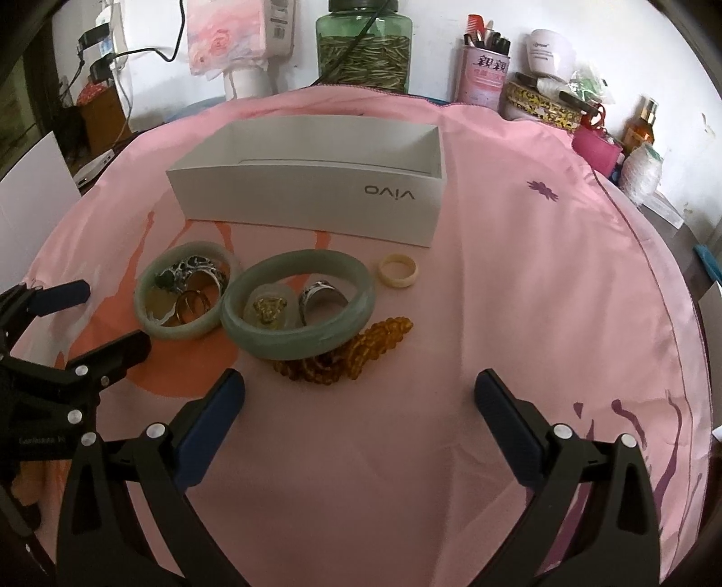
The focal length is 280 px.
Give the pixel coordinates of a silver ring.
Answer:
[323,296]

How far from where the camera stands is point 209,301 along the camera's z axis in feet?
0.451

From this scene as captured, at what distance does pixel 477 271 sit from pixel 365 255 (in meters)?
0.066

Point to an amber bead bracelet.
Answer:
(361, 345)

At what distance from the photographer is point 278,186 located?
0.482ft

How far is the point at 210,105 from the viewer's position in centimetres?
34.9

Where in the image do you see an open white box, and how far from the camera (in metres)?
(312,203), 0.153 metres

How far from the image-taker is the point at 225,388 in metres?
0.090

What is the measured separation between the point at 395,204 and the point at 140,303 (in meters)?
0.154

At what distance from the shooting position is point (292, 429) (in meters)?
0.102

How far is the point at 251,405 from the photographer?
10.7 centimetres

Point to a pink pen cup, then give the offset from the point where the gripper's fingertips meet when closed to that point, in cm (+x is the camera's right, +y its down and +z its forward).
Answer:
[485,75], offset (15.4, -30.5, 10.2)

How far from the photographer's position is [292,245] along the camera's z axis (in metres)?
0.163

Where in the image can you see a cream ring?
(397, 269)

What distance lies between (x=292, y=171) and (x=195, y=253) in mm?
80

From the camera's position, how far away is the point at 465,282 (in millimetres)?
145

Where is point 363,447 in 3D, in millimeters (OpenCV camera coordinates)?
(2, 60, 98)

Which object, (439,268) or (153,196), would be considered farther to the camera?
(153,196)

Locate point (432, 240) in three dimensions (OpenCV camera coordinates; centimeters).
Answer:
(4.6, -3.4, 16.5)

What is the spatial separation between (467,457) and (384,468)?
0.034m

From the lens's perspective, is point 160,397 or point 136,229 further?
point 136,229

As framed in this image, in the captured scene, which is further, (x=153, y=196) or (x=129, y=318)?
(x=153, y=196)
